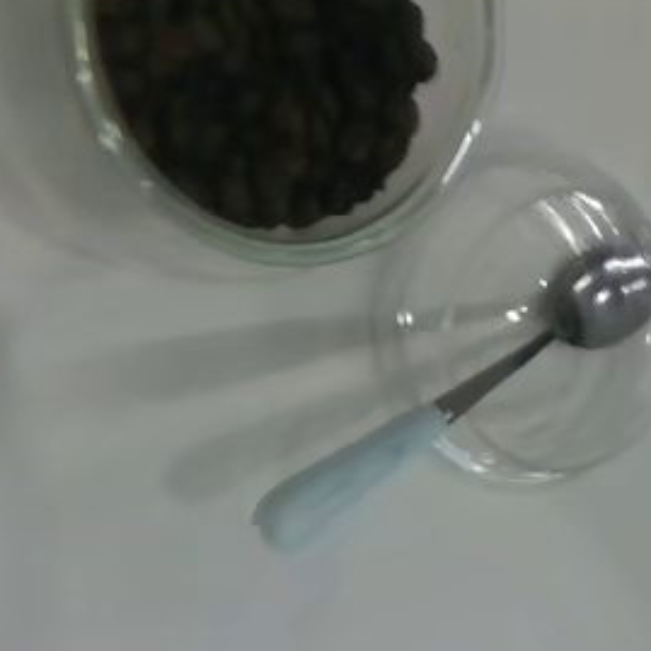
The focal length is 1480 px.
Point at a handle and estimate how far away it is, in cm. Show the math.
Pixel: (296, 511)
Endpoints: (264, 538), (430, 404)
Span in the image = √((430 − 264)² + (538 − 404)²) = 213 px
True span ≈ 5.9 cm
Depth = focal length × true span / span in the image = 1480 × 5.9 / 213 = 41.0 cm
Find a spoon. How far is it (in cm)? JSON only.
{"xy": [598, 303], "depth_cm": 41.4}
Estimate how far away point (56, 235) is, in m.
0.346
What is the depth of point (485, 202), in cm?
39.4
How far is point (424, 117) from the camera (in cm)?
30.3
